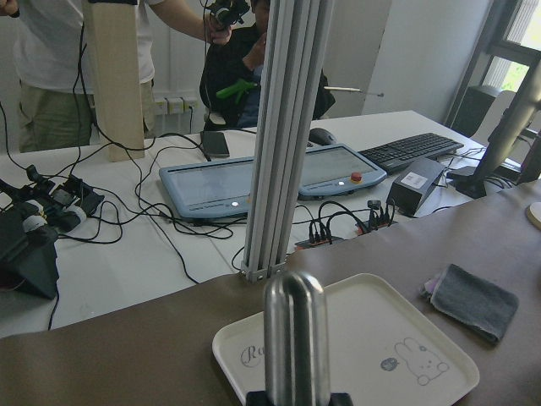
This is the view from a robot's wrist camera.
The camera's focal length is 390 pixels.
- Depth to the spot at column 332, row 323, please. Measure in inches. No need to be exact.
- 22 inches
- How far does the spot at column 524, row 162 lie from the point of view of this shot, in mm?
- 1219 millimetres
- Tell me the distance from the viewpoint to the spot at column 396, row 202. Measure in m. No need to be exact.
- 1.04 metres
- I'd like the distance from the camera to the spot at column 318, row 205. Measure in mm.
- 997 millimetres
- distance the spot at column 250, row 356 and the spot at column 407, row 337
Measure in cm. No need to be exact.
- 23 centimetres
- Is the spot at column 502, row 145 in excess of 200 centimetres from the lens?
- No
